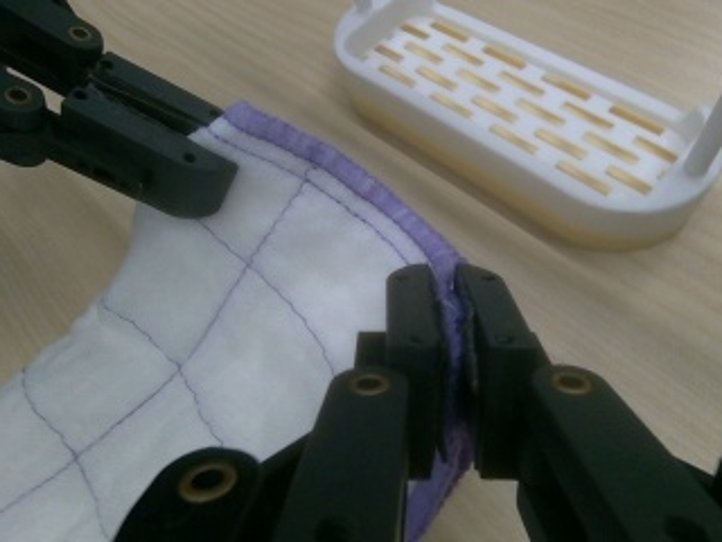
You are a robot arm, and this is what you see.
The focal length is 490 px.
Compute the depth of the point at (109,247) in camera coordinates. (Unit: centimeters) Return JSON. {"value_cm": 21.4}
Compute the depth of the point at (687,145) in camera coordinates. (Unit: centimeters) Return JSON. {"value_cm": 17.1}
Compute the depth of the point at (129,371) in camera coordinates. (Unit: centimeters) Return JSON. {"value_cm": 17.9}
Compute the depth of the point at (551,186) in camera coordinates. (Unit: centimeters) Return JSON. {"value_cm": 16.2}
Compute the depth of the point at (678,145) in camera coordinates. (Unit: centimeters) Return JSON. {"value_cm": 17.2}
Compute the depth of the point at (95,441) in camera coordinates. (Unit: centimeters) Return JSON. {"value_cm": 17.0}
